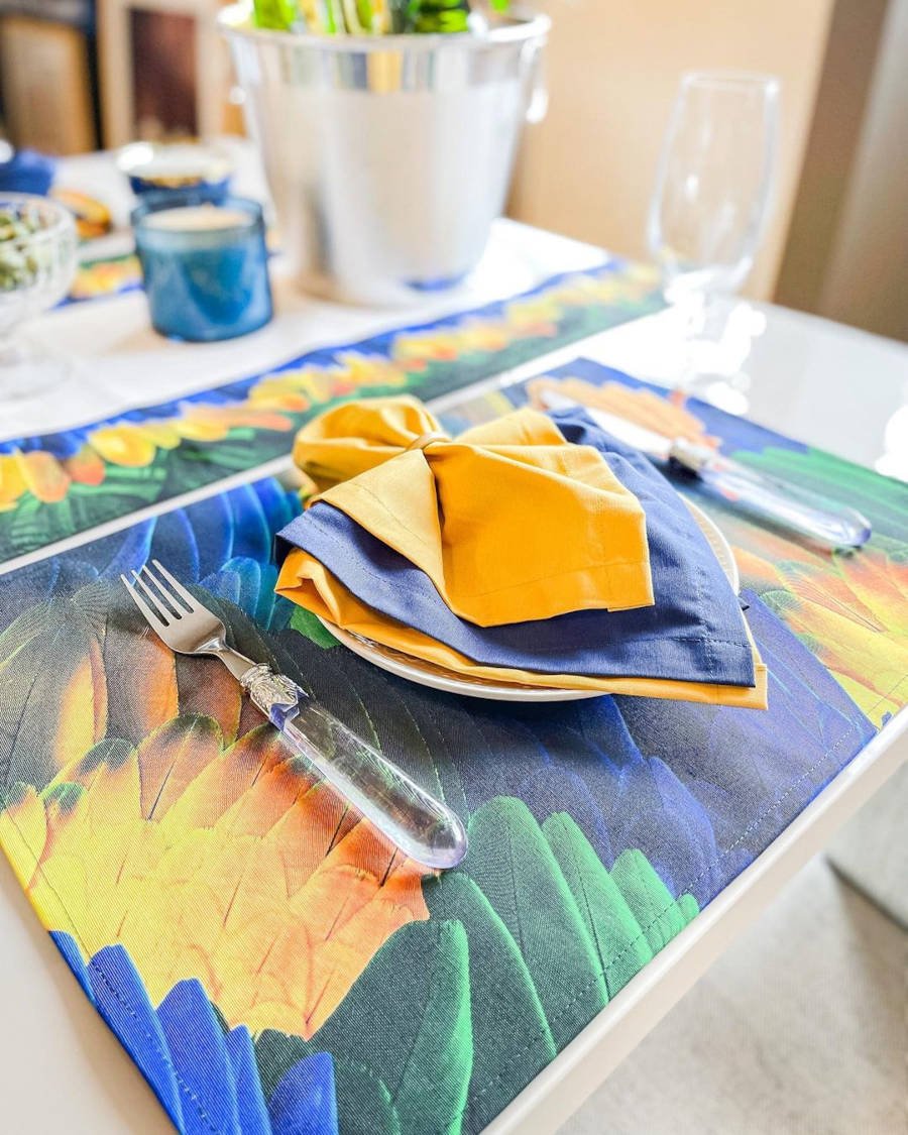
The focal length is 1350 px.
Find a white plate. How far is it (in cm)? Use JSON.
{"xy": [506, 690], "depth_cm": 56.4}
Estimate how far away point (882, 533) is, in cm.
70.8
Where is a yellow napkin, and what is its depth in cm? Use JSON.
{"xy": [439, 654], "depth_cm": 56.7}
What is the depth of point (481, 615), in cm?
58.6
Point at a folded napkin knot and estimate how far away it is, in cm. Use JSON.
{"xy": [483, 508], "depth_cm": 61.1}
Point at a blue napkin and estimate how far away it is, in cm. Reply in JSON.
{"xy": [579, 636], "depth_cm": 58.2}
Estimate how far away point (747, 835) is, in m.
0.54
